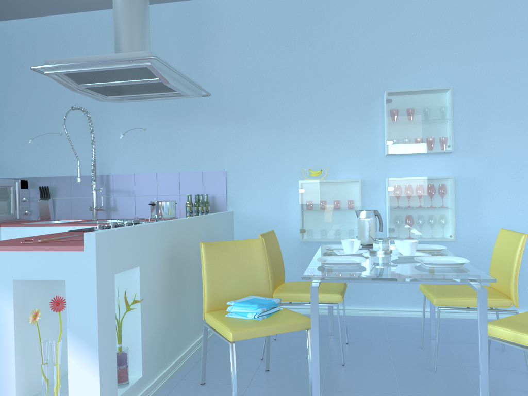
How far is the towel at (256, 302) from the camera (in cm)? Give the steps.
Edges: (229, 301), (278, 305)
True size ≈ 22.8 cm
Size in pixels = √((278 − 229)² + (305 − 301)²) = 49 px
Focal length ≈ 460 px
Depth = focal length × true size ÷ size in pixels = 460 × 22.8 ÷ 49 = 214.0 cm
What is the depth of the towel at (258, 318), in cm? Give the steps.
Edges: (225, 315), (279, 311)
True size ≈ 24.8 cm
Size in pixels = √((279 − 225)² + (315 − 311)²) = 54 px
Depth = focal length × true size ÷ size in pixels = 460 × 24.8 ÷ 54 = 211.3 cm
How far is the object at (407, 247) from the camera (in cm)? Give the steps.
Edges: (394, 243), (418, 243)
True size ≈ 11.9 cm
Size in pixels = 418 − 394 = 24 px
Depth = focal length × true size ÷ size in pixels = 460 × 11.9 ÷ 24 = 228.1 cm
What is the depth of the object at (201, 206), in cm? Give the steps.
Edges: (201, 194), (201, 214)
True size ≈ 15.3 cm
Size in pixels = 214 − 194 = 20 px
Depth = focal length × true size ÷ size in pixels = 460 × 15.3 ÷ 20 = 351.9 cm
